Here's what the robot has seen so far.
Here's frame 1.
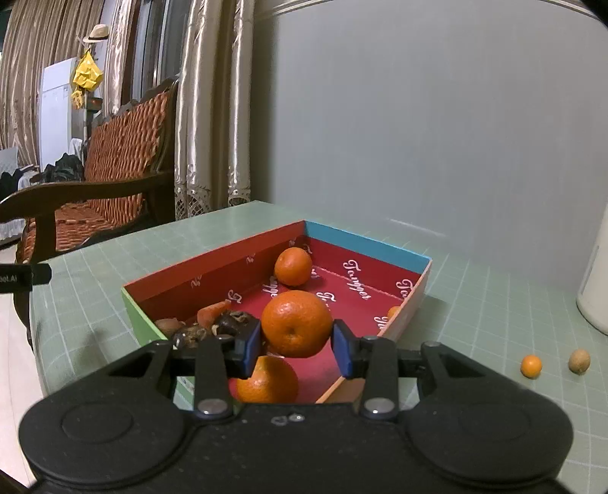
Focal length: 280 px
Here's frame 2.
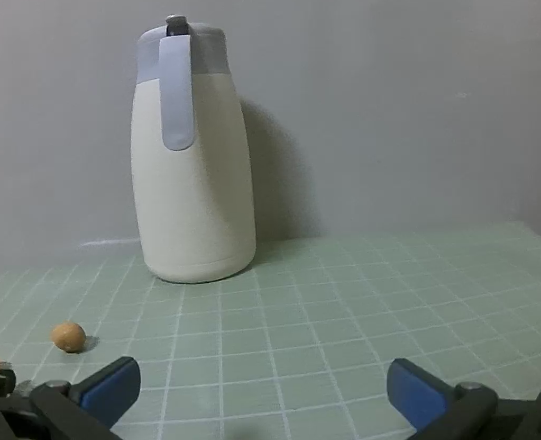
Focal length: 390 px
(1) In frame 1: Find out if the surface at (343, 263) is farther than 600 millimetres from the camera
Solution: no
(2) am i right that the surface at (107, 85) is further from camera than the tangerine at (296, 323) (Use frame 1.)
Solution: yes
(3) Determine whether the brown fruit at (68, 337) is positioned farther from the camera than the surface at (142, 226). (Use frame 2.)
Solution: no
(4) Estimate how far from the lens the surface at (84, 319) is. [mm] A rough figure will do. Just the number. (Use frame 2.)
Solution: 342
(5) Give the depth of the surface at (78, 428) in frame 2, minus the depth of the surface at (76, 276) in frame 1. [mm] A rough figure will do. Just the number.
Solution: -242
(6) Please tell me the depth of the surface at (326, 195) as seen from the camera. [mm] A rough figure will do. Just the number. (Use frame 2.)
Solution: 537
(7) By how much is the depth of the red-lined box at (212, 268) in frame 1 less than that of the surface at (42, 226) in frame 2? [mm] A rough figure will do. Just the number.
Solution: 247
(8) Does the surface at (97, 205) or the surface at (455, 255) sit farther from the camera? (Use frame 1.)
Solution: surface at (97, 205)
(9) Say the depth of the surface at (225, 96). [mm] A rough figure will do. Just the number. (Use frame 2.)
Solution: 388
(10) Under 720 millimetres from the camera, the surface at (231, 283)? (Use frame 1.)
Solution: yes
